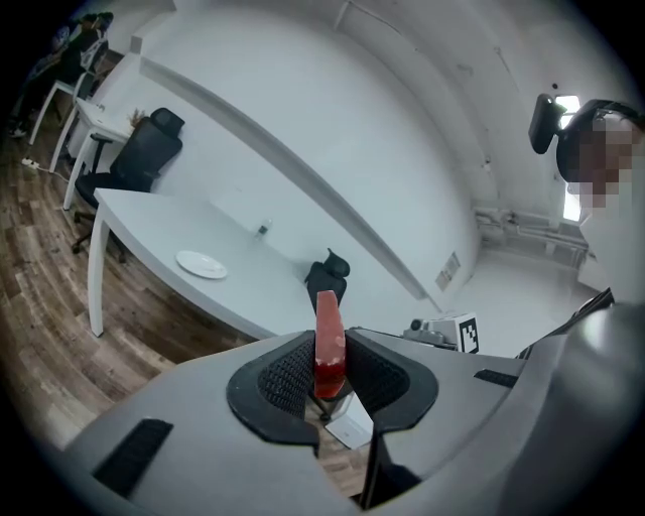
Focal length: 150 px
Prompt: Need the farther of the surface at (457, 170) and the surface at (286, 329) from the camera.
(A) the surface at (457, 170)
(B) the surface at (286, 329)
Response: A

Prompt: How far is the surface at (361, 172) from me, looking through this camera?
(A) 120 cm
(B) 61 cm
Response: A

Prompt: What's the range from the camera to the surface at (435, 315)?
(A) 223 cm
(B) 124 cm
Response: A

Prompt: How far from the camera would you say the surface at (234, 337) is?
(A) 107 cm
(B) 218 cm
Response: A

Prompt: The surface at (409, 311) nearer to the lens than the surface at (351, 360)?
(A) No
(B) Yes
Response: A

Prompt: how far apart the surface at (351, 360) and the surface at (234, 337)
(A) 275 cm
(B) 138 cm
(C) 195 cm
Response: B

